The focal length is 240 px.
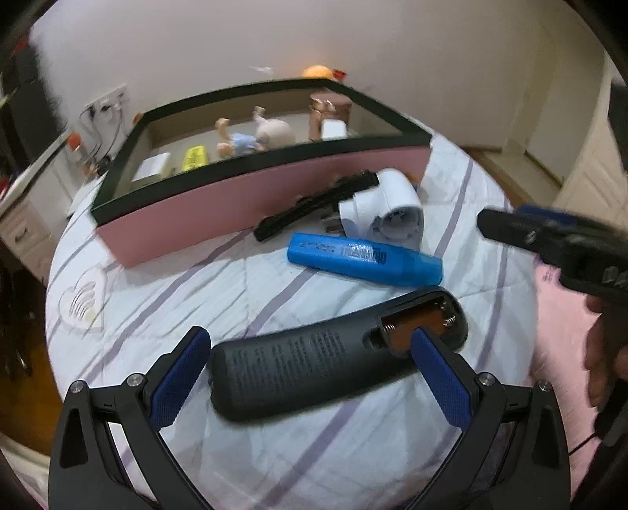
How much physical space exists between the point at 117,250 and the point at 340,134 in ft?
0.672

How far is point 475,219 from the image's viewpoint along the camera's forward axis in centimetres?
18.9

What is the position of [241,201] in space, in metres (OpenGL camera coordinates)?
(-0.046, 0.039, -0.159)

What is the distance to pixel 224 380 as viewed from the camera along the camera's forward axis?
104mm

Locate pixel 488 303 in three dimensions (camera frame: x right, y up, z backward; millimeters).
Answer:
(128, -32, -135)

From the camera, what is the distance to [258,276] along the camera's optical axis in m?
0.152

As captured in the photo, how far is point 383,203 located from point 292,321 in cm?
8.8

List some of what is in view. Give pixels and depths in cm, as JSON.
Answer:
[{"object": "black remote", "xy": [334, 353], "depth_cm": 11.1}, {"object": "black comb", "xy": [314, 206], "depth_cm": 16.8}, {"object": "blue marker", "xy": [363, 259], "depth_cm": 14.9}, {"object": "pink box", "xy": [259, 196], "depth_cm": 16.2}]

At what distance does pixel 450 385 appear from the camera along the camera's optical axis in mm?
66

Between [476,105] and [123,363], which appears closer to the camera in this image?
[123,363]

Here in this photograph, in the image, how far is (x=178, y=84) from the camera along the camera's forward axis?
2.576 ft

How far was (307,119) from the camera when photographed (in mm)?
307

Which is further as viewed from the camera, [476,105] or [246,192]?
[476,105]

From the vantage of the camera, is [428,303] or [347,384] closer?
[347,384]

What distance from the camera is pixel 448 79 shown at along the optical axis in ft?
3.908

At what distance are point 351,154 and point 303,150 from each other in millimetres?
38

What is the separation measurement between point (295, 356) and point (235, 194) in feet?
0.356

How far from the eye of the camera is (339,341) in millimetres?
115
